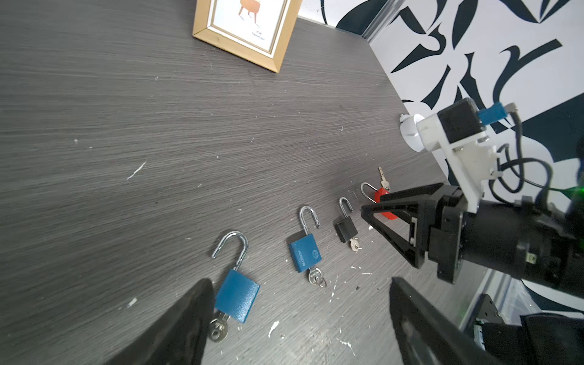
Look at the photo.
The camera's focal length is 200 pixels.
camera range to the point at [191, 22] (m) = 0.331
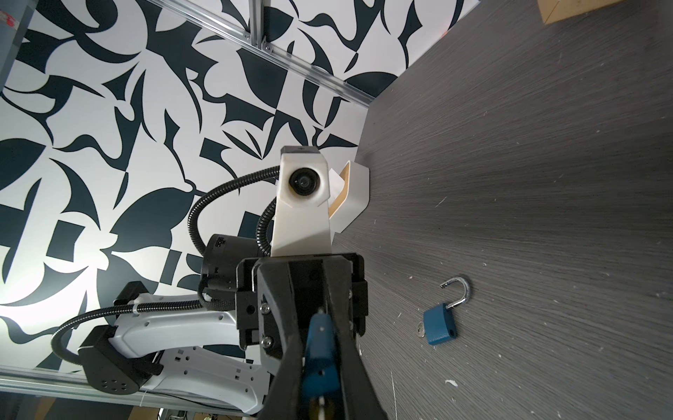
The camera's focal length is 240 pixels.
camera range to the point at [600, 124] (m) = 0.200
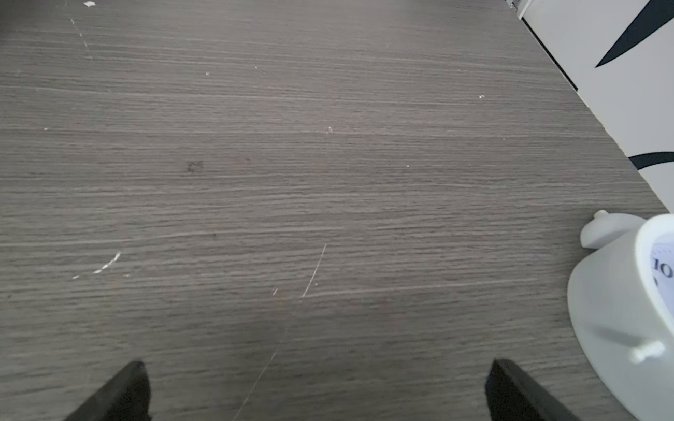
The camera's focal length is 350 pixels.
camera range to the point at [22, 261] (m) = 0.147
